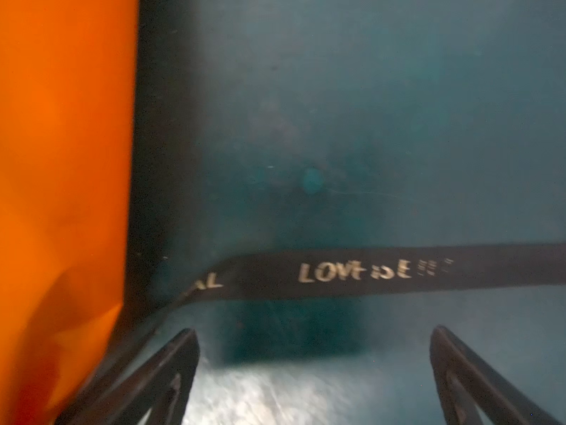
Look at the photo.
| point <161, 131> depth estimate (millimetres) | 148 |
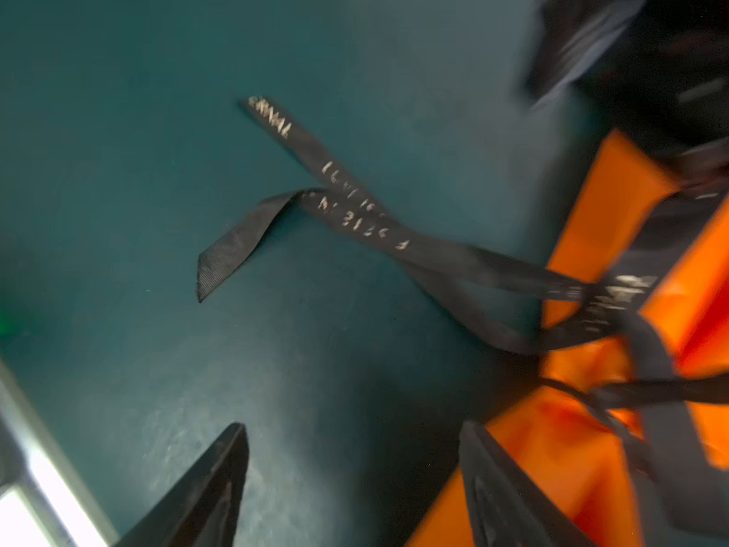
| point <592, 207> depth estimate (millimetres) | 256 |
